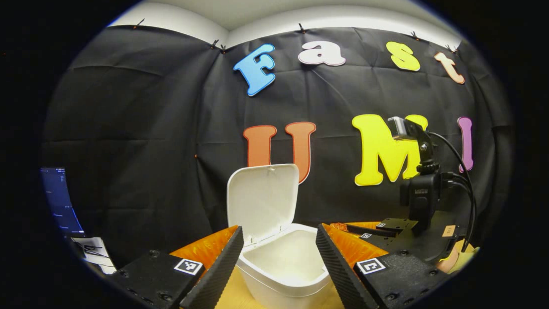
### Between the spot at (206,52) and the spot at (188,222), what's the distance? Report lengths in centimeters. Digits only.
107.5

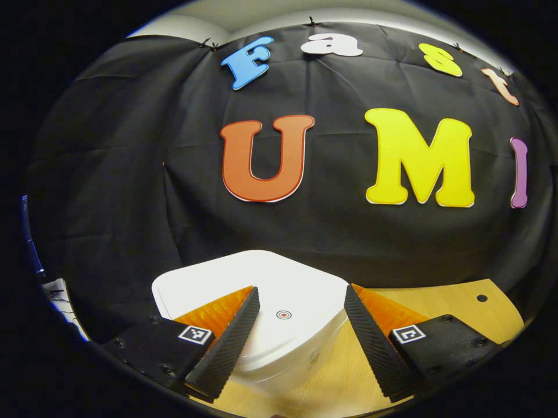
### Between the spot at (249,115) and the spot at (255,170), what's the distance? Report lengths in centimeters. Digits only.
22.2

